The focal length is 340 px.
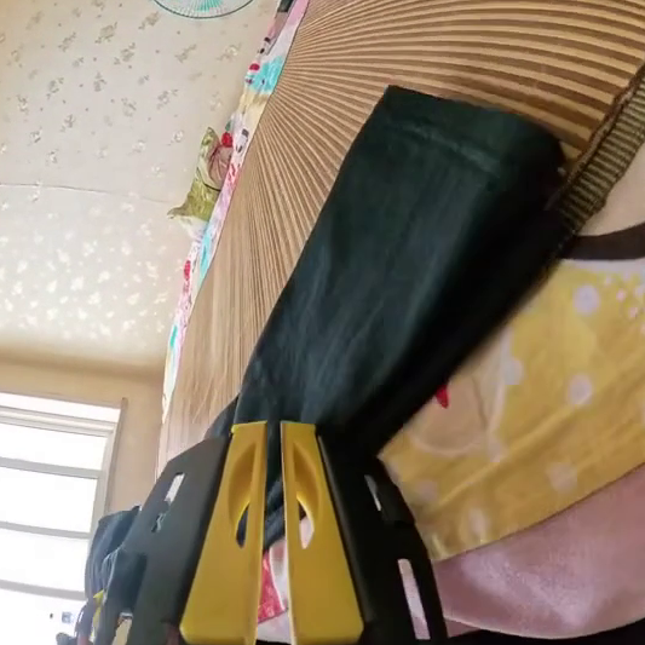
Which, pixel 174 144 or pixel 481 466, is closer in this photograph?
pixel 481 466

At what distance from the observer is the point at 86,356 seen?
5.942 feet

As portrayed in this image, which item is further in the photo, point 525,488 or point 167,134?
point 167,134

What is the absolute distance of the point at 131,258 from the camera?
1507 mm

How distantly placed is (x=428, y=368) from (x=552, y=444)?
4.2 cm

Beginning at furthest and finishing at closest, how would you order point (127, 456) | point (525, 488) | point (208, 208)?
point (127, 456), point (208, 208), point (525, 488)

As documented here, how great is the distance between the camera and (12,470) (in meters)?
1.317

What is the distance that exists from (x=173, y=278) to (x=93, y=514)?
1362mm

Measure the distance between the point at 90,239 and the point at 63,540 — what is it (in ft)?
5.176

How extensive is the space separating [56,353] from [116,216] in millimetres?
1060

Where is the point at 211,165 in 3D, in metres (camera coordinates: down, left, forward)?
(-0.566, 0.356, 1.122)

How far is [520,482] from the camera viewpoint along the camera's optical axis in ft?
0.221

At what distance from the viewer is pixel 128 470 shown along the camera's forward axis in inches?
61.93

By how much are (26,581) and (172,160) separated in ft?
7.003

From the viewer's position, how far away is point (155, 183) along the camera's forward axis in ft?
4.319

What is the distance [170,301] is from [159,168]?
711 mm

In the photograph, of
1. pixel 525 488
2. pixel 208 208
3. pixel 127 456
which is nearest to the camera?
pixel 525 488

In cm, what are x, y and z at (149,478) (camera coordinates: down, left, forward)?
(83.2, 97.5, 159.2)

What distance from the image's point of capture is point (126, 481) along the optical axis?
1.524 meters

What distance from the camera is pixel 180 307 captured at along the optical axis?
148.0 cm

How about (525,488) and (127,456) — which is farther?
(127,456)

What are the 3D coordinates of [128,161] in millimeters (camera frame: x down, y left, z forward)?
(-716, 737, 1225)

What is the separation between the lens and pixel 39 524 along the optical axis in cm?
117.7
